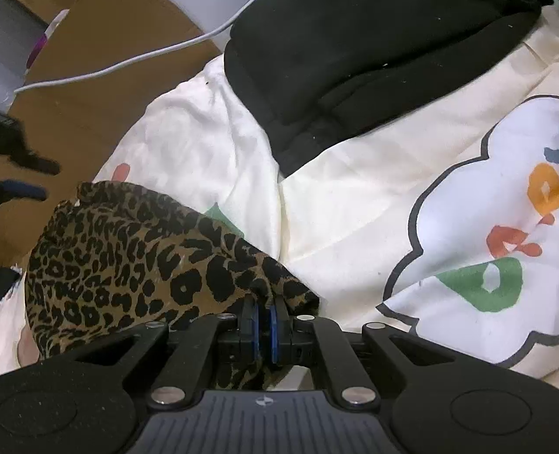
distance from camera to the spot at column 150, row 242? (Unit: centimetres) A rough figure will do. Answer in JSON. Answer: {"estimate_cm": 24}
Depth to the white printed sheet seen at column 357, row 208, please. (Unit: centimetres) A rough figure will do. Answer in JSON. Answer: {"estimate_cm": 18}
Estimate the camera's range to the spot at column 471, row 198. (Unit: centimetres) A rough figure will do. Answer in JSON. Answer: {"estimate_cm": 14}
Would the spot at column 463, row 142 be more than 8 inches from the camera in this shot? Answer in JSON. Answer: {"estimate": false}
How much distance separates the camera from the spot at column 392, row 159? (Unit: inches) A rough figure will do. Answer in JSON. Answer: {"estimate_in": 7}
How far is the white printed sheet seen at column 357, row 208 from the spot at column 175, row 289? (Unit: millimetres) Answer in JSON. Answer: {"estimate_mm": 131}
